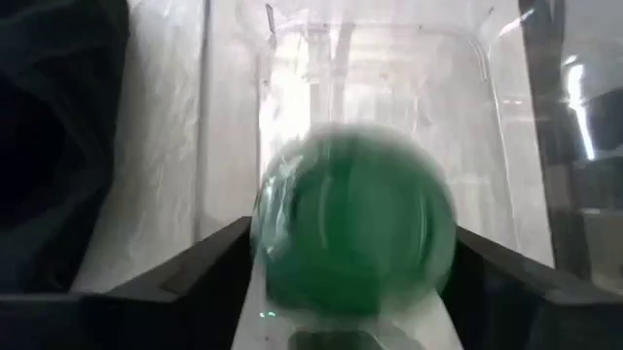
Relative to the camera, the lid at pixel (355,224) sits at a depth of 8 cm.
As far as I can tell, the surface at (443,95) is 20 cm from the camera.
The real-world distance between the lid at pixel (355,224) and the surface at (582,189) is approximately 20 cm.
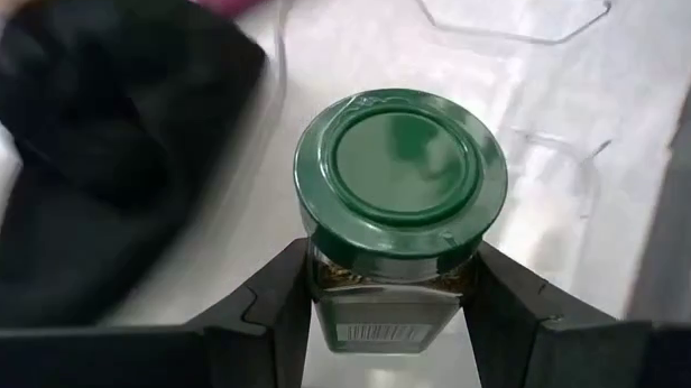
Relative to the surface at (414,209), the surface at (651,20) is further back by 16 cm.
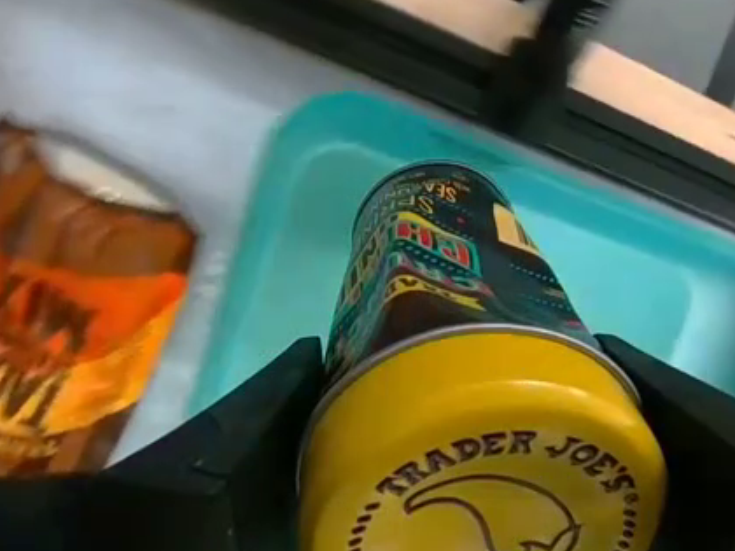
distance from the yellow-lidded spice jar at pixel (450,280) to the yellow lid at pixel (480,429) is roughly 3 cm
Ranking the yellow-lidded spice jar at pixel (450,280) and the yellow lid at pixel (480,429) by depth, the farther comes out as the yellow-lidded spice jar.
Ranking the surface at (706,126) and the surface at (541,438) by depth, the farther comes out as the surface at (706,126).
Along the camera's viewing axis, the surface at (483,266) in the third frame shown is 10 cm out.
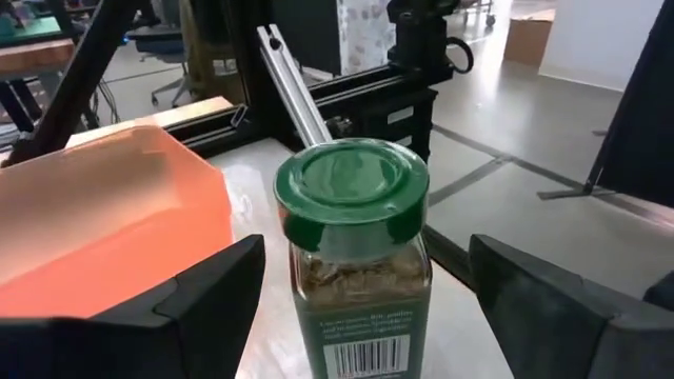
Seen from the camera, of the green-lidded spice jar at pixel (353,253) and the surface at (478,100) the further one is the surface at (478,100).
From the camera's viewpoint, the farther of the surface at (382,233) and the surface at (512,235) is the surface at (512,235).
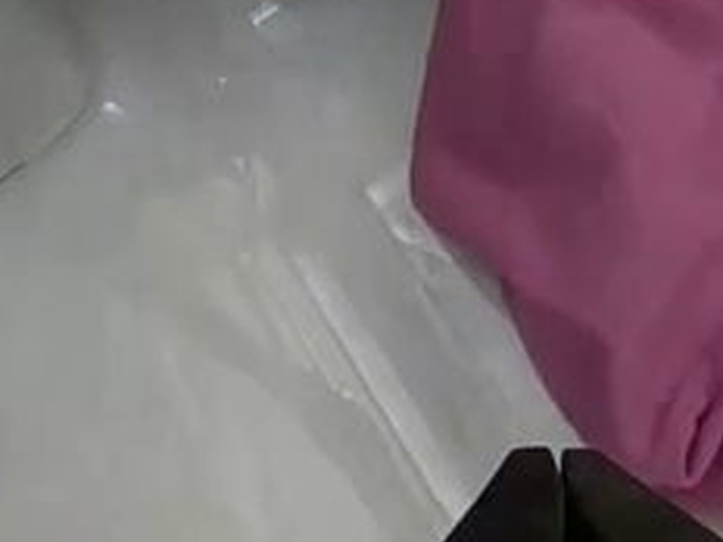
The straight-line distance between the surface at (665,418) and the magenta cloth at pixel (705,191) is 7 cm.
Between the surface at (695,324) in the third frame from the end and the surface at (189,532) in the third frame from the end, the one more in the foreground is the surface at (189,532) in the third frame from the end.
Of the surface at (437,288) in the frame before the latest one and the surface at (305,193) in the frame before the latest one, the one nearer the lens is the surface at (305,193) in the frame before the latest one.
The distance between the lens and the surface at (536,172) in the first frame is 20 cm.
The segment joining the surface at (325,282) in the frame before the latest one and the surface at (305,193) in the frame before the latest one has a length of 3 cm.
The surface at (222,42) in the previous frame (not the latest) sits 33 cm from the camera.
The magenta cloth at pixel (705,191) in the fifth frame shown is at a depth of 26 cm.
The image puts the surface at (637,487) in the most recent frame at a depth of 9 cm.
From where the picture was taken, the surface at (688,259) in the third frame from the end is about 22 cm away.
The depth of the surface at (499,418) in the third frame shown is 7 cm.
